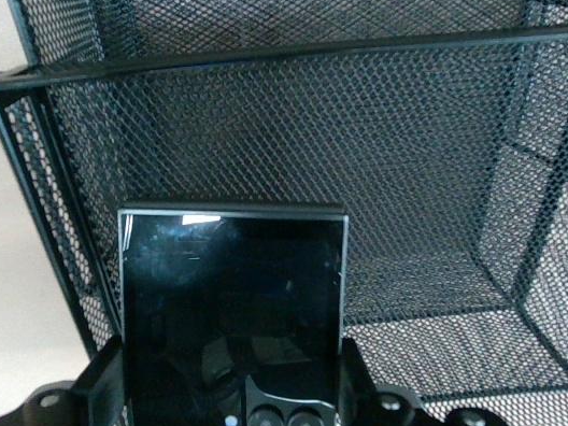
sensor-to-small black folded phone near <235, 323> distance - 13.6cm
depth of the spot at pixel <421, 309> - 30.6cm
the spot at pixel <558, 94> distance from viewpoint - 23.8cm
the spot at pixel <520, 100> z-depth - 27.7cm
camera range to the spot at pixel <539, 250> - 26.5cm
distance from camera to the spot at pixel <566, 342> - 24.9cm
the spot at pixel <421, 309> to the small black folded phone near <235, 323> straight line - 20.7cm
viewer distance to the spot at pixel <538, 81> - 26.0cm
